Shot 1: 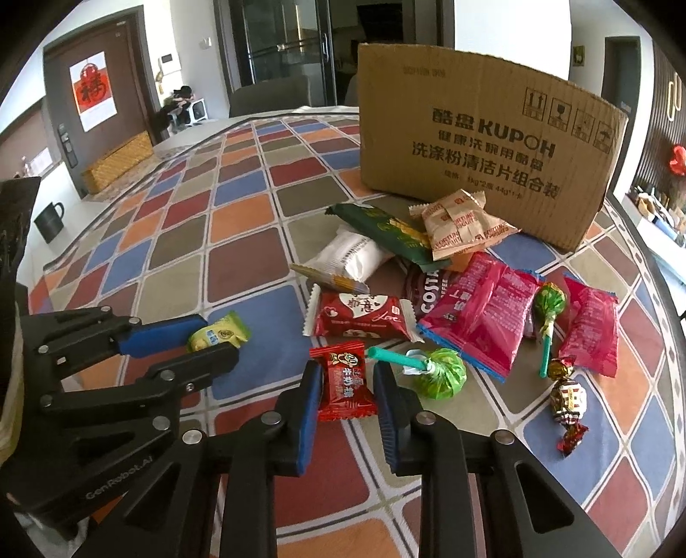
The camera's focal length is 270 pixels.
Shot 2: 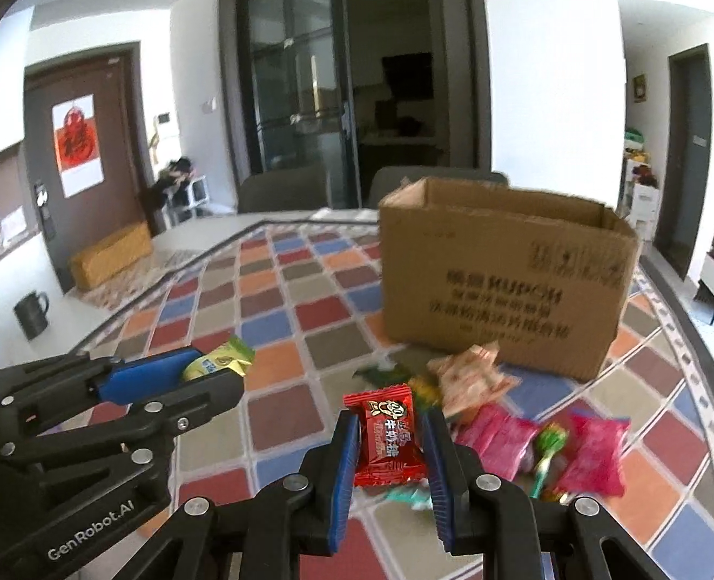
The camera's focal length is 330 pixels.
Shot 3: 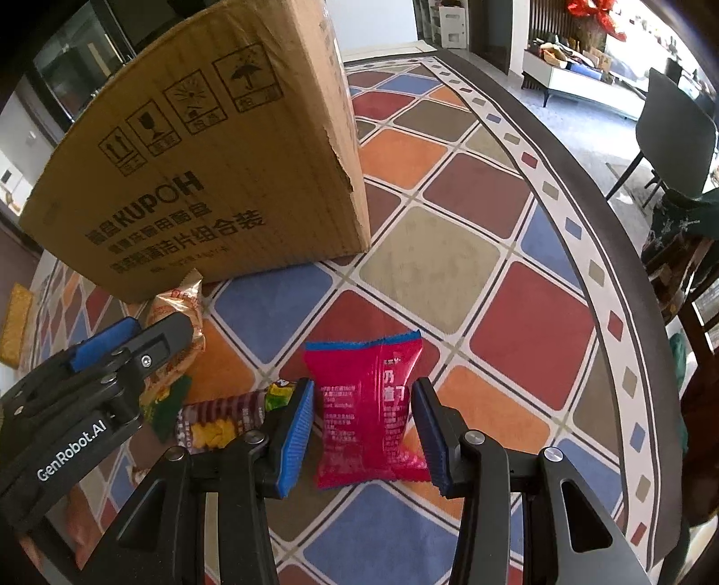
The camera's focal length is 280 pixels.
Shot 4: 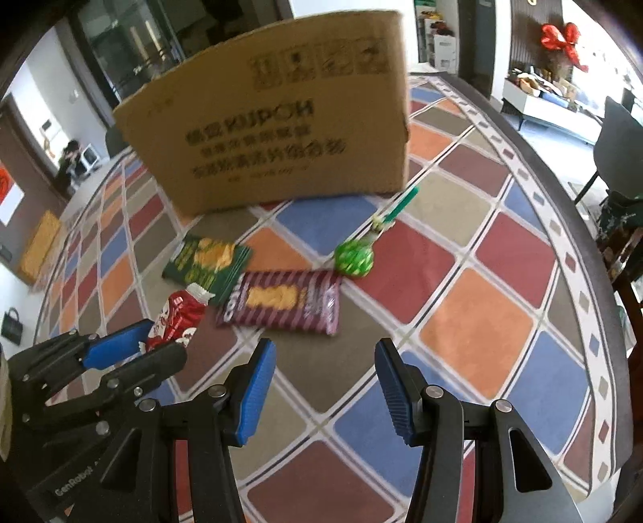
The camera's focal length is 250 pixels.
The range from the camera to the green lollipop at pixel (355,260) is 15.9 cm.
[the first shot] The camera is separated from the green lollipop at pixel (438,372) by 10.8 cm.
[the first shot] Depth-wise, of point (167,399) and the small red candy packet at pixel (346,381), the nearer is point (167,399).
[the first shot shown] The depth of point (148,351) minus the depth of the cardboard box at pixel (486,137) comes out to -5.0 cm.
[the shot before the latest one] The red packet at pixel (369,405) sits 10.6 cm from the camera.
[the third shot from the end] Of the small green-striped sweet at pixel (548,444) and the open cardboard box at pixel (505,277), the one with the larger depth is the open cardboard box.
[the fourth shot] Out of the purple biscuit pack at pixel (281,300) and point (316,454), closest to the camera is point (316,454).
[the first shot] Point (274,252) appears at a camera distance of 21.0 cm.
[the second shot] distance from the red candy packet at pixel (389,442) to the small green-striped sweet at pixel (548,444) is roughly 16.5 cm
